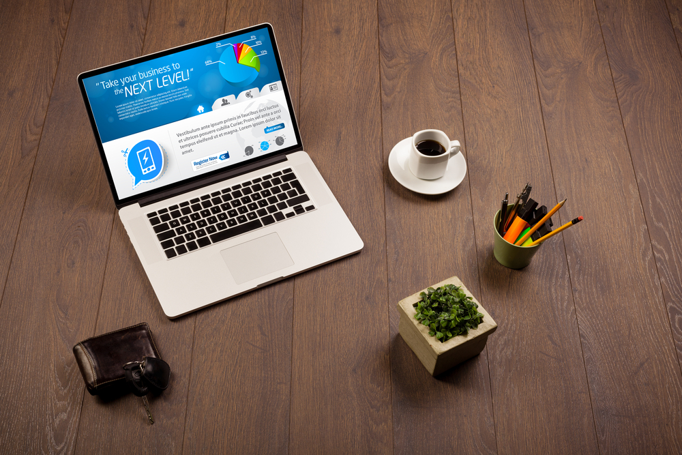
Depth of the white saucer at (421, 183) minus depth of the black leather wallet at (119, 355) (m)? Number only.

0.19

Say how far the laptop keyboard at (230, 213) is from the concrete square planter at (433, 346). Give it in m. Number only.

0.45

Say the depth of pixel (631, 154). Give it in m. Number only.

1.42

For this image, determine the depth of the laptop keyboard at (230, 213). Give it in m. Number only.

1.31

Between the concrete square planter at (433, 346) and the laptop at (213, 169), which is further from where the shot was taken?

laptop

